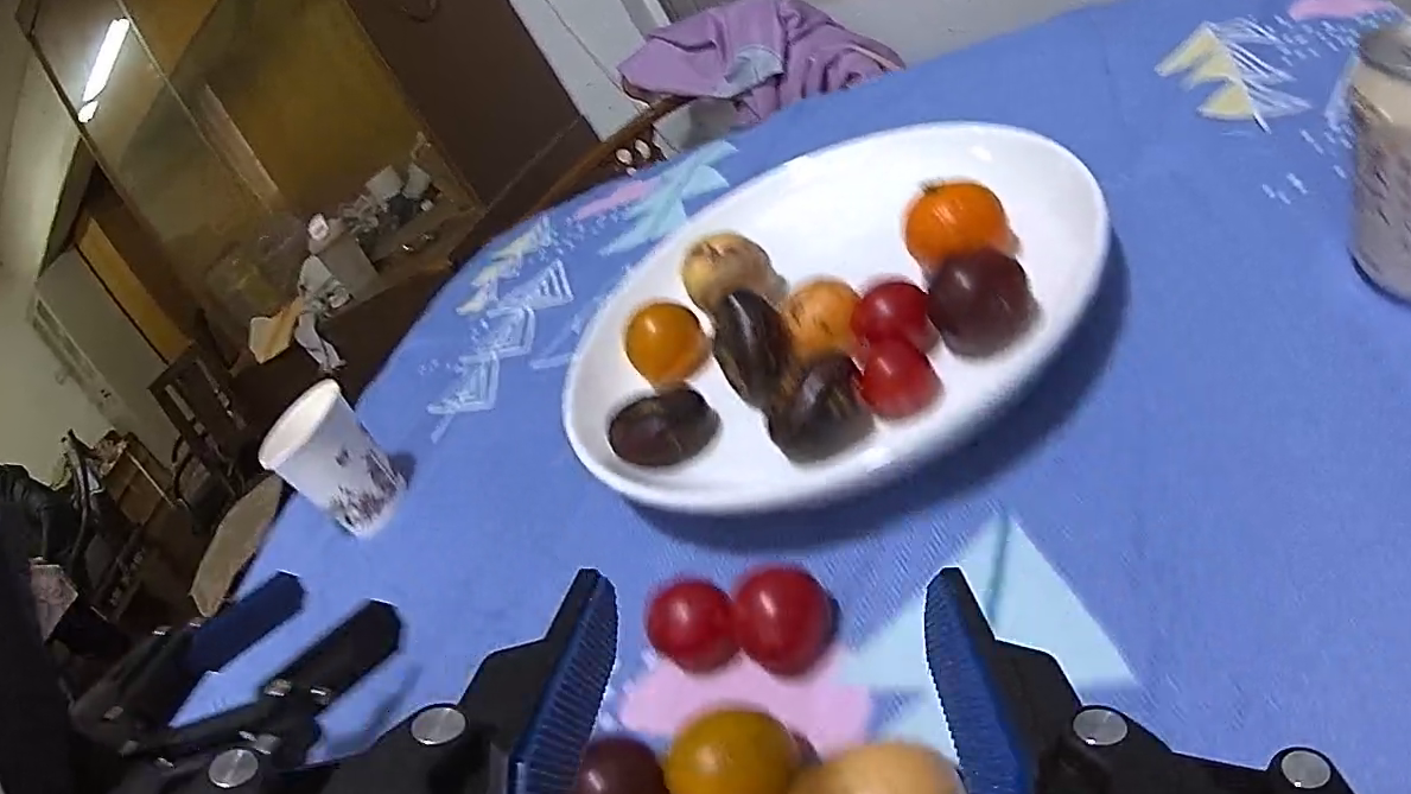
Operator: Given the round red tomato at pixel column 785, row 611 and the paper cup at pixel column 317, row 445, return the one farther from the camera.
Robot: the paper cup
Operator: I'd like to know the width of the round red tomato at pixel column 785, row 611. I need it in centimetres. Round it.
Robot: 3 centimetres
